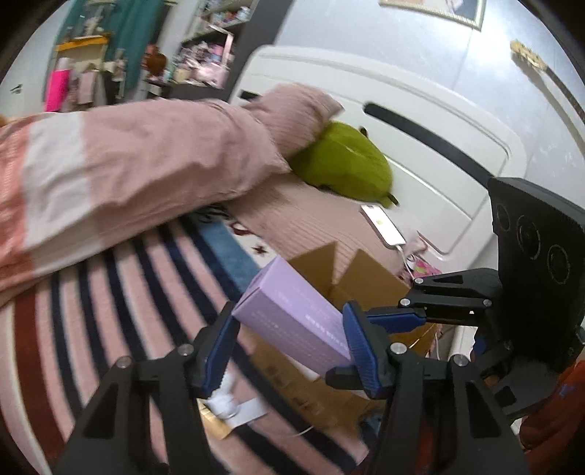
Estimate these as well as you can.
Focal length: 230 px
### Next, the distance between the green plush cushion located at x=343, y=164 and the striped sheet located at x=109, y=311. I need it in inches.
25.5 inches

### How far back from the lens is the white headboard located at x=402, y=121, in inches?
24.2 inches

### Find the distance between the spot at pixel x=209, y=348 and the camera. I need it in inches.
2.9 inches

### What distance is the green plush cushion located at x=343, y=164 from the camera at, in inches?
23.4 inches

### Please report the distance between the lens and the lilac carton located at x=292, y=314. I need it in inches.
3.6 inches

